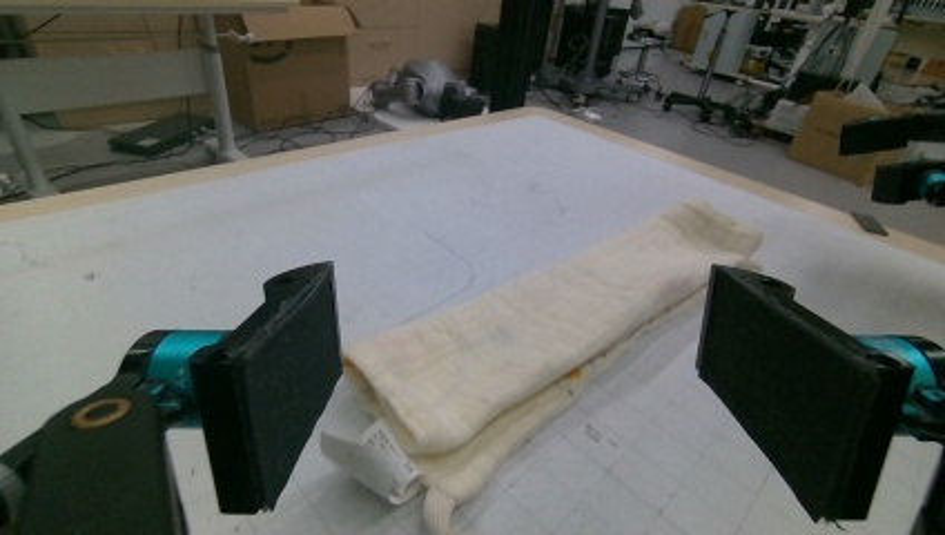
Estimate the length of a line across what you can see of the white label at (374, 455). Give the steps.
True size: about 1.9 cm
Edges: (355, 475), (393, 437)
Size in pixels = sqrt((393 - 355)^2 + (475 - 437)^2) = 54 px
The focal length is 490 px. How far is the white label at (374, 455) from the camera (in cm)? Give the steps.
Distance from the camera = focal length * true size / size in pixels = 490 * 1.9 / 54 = 17.2 cm
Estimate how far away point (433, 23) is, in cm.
305.0
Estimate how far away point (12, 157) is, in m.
1.714
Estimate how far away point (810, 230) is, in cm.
43.0
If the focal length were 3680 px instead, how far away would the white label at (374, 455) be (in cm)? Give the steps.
Distance from the camera = focal length * true size / size in pixels = 3680 * 1.9 / 54 = 129.5 cm
